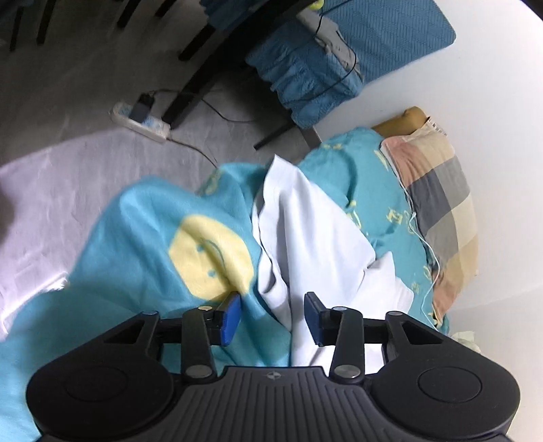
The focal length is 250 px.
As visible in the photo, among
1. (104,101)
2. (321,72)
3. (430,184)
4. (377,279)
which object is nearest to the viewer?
(377,279)

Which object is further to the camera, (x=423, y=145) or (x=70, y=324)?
(x=423, y=145)

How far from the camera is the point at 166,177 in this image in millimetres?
591

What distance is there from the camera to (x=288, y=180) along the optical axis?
252 mm

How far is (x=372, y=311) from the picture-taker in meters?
0.271

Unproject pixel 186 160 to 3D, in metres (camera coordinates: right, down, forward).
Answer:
(-0.242, -0.211, 0.645)

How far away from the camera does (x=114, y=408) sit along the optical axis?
3.9 cm

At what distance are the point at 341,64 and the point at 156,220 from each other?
677 millimetres

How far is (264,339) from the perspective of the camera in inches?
6.42

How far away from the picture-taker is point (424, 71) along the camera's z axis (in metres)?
0.747

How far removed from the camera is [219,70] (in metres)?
0.469

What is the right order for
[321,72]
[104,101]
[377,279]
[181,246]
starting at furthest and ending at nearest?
1. [321,72]
2. [104,101]
3. [377,279]
4. [181,246]

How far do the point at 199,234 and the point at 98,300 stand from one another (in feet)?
0.279

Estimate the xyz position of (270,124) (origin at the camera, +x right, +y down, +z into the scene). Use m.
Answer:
(-0.016, -0.461, 0.967)

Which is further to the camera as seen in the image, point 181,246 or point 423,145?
point 423,145

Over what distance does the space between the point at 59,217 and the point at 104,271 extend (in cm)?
38.7

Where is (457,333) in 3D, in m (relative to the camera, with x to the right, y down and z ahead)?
(0.783, 0.410, 0.812)

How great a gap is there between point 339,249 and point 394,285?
16.4cm

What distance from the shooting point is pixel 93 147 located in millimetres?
454

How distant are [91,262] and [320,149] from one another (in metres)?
0.400

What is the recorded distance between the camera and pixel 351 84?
606 mm

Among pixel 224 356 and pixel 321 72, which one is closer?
pixel 224 356

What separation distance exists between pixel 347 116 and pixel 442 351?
1.158 meters
